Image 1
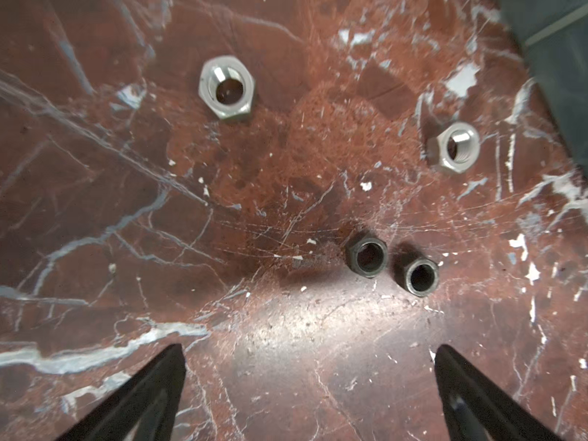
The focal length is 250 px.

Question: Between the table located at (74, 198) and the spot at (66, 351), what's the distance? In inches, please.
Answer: 2.9 inches

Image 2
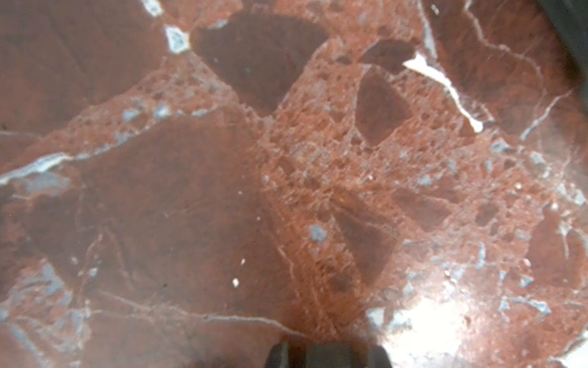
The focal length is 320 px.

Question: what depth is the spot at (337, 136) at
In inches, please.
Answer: 3.4 inches

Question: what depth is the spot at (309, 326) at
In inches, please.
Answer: 3.8 inches

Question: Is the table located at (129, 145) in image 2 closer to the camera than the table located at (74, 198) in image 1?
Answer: yes

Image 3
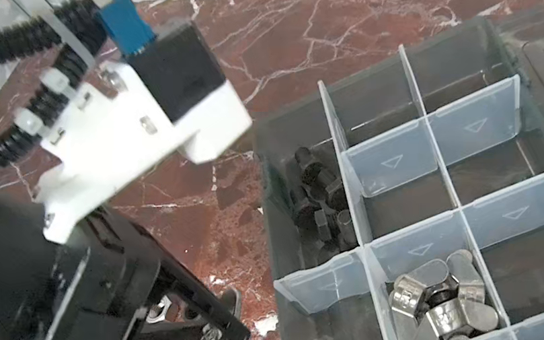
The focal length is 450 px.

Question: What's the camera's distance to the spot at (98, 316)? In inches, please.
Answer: 6.5 inches

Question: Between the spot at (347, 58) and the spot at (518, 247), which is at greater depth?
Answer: the spot at (347, 58)

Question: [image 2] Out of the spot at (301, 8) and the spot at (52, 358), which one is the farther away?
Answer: the spot at (52, 358)

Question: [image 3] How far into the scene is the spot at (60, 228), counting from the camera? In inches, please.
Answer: 7.3 inches

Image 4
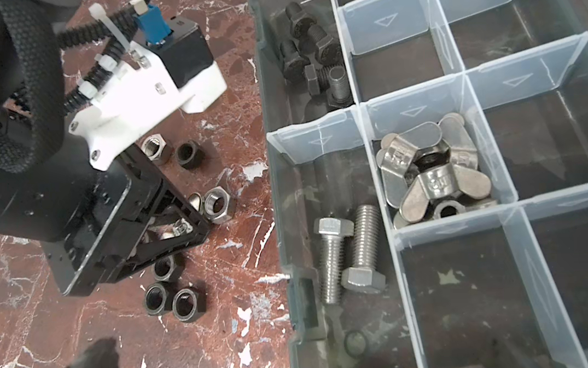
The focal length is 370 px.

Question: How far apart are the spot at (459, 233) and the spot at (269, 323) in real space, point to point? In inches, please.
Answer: 5.4 inches

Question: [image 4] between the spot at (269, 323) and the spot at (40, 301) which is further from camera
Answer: the spot at (40, 301)

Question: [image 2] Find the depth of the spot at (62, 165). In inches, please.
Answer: 3.8 inches

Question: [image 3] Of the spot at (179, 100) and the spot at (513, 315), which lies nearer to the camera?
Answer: the spot at (179, 100)

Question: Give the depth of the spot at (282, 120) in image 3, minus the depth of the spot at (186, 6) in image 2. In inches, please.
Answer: 12.0 inches

